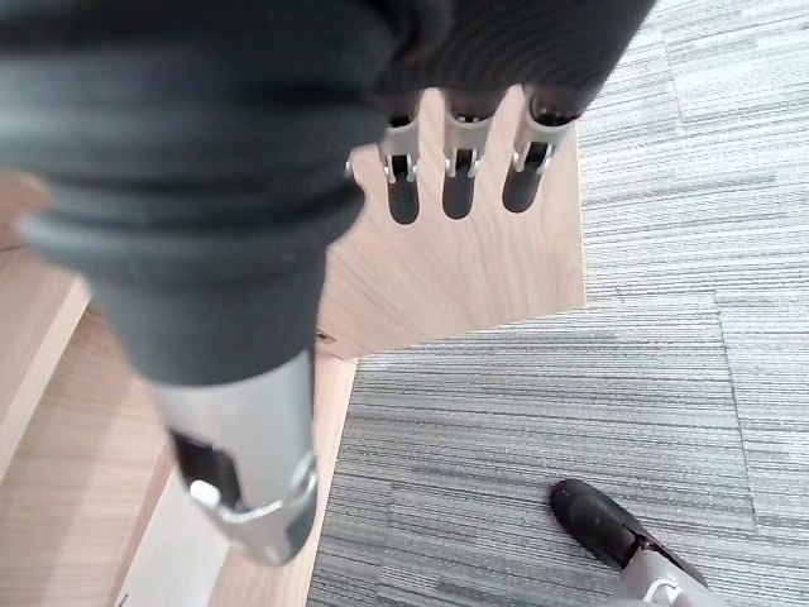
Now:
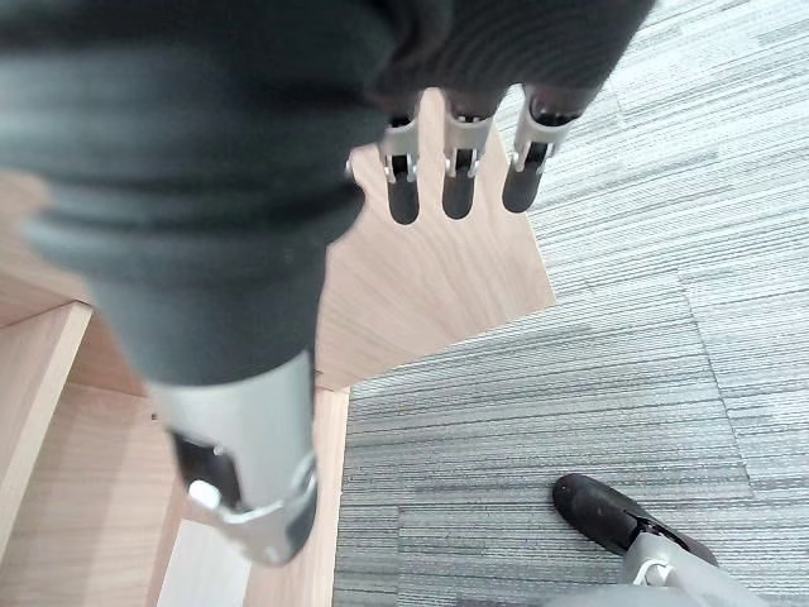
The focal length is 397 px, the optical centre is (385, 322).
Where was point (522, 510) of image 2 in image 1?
[517, 506]
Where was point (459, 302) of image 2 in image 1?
[487, 290]
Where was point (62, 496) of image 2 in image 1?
[61, 424]
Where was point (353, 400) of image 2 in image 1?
[360, 371]
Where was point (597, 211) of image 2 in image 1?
[639, 218]
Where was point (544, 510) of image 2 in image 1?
[539, 510]
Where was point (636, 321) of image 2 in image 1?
[663, 337]
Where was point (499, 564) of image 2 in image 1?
[486, 555]
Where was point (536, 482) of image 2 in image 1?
[535, 481]
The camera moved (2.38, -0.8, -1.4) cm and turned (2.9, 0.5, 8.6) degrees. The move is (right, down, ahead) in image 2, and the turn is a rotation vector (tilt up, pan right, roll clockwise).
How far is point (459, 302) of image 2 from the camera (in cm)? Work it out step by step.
Same point in image 1: (487, 290)
Lens distortion: small
With the camera's turn undone = (487, 290) rotated by (-2.9, -0.5, -8.6) degrees = (479, 296)
Parallax in x = 479 - 459 = 20 px
Pixels from centre = 479 - 385 = 94 px
Depth = (focal length * move right - pixels from centre * move ahead) / parallax = (397 * 2.38 - 94 * (-1.4)) / 20 = (944.86 - (-131.6)) / 20 = 1076.46 / 20 = 53.8 cm
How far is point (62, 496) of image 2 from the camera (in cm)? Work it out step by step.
Same point in image 1: (61, 424)
Lens distortion: small
With the camera's turn undone = (61, 424) rotated by (-2.9, -0.5, -8.6) degrees = (70, 496)
Parallax in x = 70 - 62 = 8 px, too small to triangulate
Estimated depth: about 54.3 cm
